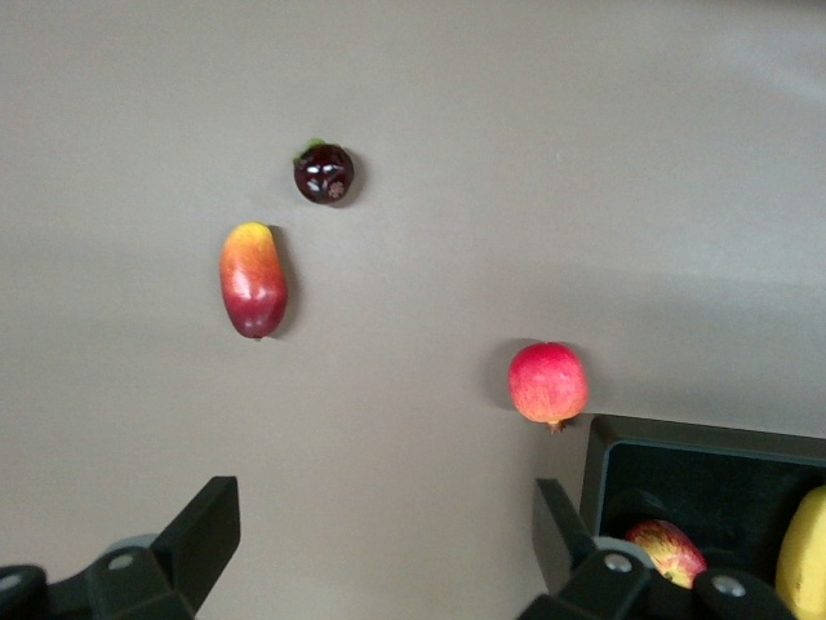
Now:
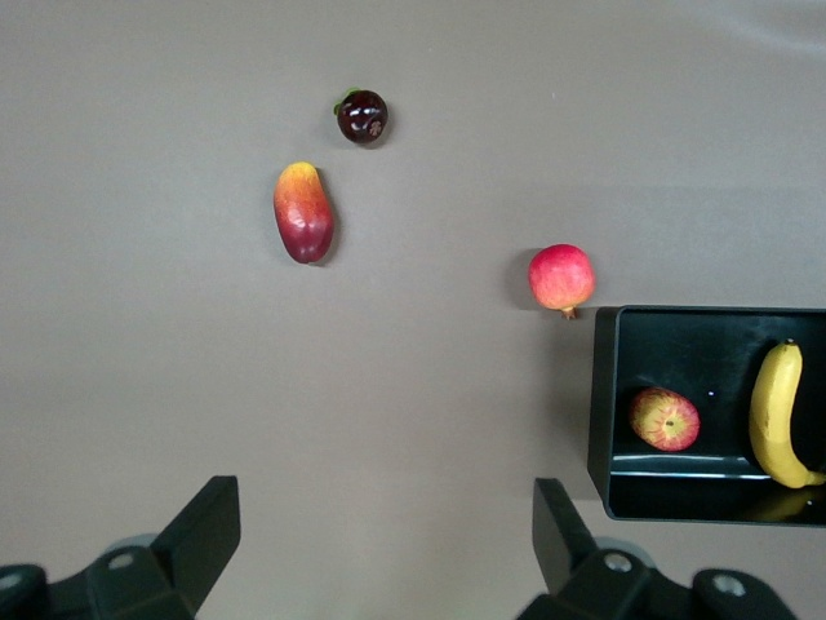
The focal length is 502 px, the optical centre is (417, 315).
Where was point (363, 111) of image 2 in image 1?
[323, 169]
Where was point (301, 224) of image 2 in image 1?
[247, 295]
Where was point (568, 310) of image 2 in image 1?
[553, 423]
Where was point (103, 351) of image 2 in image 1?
[41, 408]
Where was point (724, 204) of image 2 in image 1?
[764, 304]
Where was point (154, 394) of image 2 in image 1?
[91, 459]
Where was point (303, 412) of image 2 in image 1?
[248, 497]
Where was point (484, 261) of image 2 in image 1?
[461, 348]
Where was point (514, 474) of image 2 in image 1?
[480, 595]
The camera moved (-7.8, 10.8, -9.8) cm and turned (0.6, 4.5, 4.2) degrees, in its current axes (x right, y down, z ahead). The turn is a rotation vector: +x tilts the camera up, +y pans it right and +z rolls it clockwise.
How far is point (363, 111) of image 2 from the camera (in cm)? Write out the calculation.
In image 1: (323, 169)
Lens distortion: small
Corrected for the turn = (323, 169) rotated by (-0.6, -4.5, -4.2) degrees = (271, 181)
Disparity in x = 271 - 363 = -92 px
Pixels from centre = 271 - 417 = -146 px
Depth = (focal length * move right - pixels from centre * move ahead) / disparity = (502 * (-7.8) - (-146) * (-9.8)) / (-92) = (-3915.6 - 1430.8) / (-92) = -5346.4 / (-92) = 58.1 cm
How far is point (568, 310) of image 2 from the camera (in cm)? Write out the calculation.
In image 1: (553, 423)
Lens distortion: small
Corrected for the turn = (553, 423) rotated by (-0.6, -4.5, -4.2) degrees = (519, 418)
Disparity in y = 418 - 310 = 108 px
Pixels from centre = 418 - 315 = 103 px
Depth = (focal length * move down - pixels from centre * move ahead) / disparity = (502 * 10.8 - 103 * (-9.8)) / 108 = (5421.6 - (-1009.4)) / 108 = 6431 / 108 = 59.5 cm
